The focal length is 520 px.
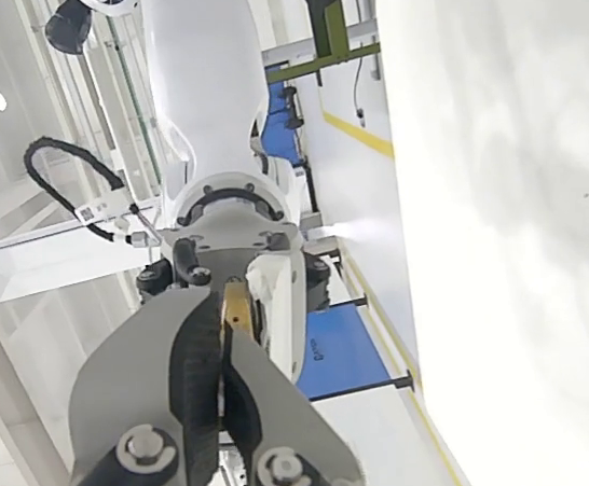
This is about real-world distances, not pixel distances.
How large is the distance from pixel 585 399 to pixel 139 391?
35.6cm

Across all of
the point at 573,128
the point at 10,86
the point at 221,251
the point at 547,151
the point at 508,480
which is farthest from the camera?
the point at 10,86

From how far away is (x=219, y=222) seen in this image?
0.275 meters

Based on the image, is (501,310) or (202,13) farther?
(501,310)

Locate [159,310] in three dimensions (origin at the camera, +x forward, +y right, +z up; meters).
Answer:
(0.117, -0.031, -0.015)

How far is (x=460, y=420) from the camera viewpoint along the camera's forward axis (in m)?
0.642

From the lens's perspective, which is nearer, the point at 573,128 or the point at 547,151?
the point at 573,128

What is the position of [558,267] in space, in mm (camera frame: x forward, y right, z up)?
(372, 179, -18)

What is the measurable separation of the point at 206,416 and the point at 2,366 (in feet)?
15.013

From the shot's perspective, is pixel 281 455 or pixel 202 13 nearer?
pixel 281 455

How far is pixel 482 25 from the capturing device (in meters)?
0.417

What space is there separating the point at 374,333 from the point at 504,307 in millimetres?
4086

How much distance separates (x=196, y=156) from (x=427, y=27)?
287mm

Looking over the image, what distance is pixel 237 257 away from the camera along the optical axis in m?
0.241

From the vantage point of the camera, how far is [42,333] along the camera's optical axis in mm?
4455

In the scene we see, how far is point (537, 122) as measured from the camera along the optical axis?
1.204 ft

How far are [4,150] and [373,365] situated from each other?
3771mm

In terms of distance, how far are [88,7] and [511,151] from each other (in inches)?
95.90

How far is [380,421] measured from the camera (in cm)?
338.8

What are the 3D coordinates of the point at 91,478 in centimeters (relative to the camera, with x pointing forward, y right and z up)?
(7.5, -3.3, -3.8)

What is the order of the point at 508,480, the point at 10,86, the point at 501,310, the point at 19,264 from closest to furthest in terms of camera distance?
the point at 501,310 → the point at 508,480 → the point at 19,264 → the point at 10,86

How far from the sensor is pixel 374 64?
10.387ft

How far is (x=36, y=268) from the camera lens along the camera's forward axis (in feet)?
11.871
